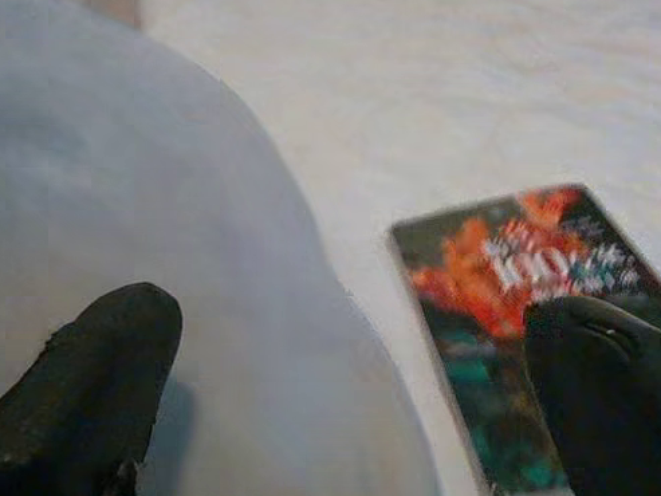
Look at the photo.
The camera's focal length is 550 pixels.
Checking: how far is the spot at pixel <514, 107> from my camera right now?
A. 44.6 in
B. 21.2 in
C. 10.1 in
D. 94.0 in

B.

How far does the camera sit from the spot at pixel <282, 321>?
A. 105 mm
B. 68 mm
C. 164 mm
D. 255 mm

C.

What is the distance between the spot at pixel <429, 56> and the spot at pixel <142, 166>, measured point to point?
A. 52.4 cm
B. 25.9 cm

A.

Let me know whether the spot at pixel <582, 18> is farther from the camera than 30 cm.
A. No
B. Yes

B.

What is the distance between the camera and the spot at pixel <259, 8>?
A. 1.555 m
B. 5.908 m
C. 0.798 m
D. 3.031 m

C.

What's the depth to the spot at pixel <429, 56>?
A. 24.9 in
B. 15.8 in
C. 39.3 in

A.

